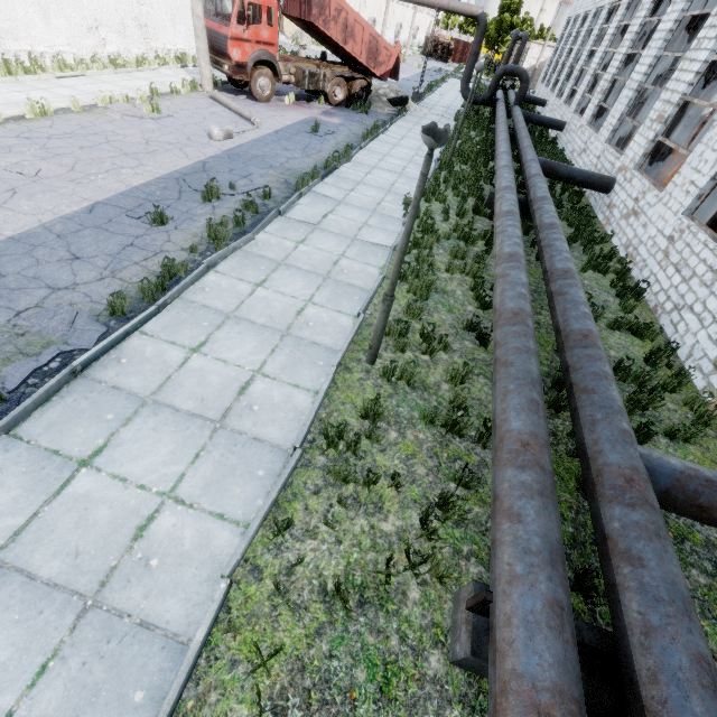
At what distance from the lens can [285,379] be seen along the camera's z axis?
530cm

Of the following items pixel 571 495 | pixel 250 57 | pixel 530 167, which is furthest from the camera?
pixel 250 57

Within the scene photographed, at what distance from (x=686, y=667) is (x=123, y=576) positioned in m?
4.48

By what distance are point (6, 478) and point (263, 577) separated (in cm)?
283

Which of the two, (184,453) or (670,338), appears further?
(670,338)

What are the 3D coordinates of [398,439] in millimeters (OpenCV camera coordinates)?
(543, 1109, 4895)

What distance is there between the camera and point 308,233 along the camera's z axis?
8.65 meters

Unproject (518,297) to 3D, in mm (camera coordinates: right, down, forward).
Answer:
(2510, -960, 5637)

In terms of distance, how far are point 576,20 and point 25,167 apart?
4377 cm

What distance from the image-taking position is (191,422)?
452 cm

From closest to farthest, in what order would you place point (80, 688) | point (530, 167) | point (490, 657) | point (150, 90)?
point (490, 657) < point (80, 688) < point (530, 167) < point (150, 90)

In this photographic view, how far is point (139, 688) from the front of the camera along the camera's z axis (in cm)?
281

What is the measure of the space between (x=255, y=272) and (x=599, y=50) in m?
26.5

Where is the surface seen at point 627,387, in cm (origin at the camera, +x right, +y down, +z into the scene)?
(498, 53, 662)

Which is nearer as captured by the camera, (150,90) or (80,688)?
(80,688)

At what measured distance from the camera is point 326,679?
3.04m

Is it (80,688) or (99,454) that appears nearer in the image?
(80,688)

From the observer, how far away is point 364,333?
6.37 meters

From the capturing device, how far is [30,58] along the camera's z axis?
1445cm

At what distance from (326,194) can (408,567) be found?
9.81 m

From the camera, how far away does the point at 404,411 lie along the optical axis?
5262 millimetres

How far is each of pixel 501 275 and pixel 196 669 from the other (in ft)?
21.5

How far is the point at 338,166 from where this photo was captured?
12.4 meters
